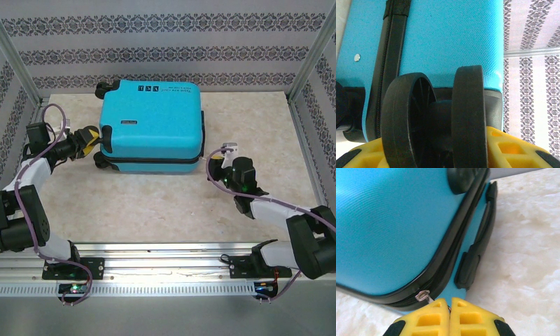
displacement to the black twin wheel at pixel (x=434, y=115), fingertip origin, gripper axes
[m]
Left by 0.008 m, then up by 0.015 m, then forward by 0.001 m
